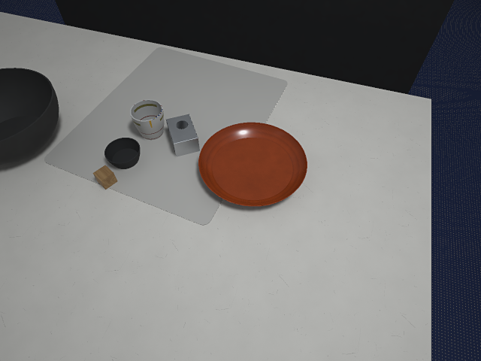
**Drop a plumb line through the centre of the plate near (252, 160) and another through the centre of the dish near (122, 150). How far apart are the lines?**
Approximately 217mm

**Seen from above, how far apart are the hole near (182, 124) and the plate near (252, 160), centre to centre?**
Approximately 139mm

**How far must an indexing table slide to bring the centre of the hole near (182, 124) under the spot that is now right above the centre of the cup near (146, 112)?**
Approximately 61mm

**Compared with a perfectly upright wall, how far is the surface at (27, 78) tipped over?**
Approximately 9 deg

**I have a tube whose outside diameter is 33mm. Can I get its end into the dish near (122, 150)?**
Yes

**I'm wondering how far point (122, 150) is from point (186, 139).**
Approximately 120mm

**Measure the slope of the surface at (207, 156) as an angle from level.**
Approximately 34 deg

